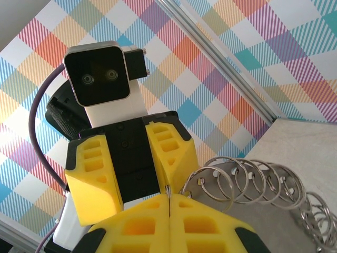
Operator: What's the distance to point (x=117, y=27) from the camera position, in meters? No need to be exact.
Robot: 0.76 meters.
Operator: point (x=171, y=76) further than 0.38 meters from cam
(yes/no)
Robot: Yes.
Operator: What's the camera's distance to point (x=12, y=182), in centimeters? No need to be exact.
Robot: 74 centimeters.
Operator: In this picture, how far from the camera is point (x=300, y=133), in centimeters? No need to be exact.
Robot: 72 centimeters.
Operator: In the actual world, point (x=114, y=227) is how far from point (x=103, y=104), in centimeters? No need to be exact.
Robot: 13 centimeters.
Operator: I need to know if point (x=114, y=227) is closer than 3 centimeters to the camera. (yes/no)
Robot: No.
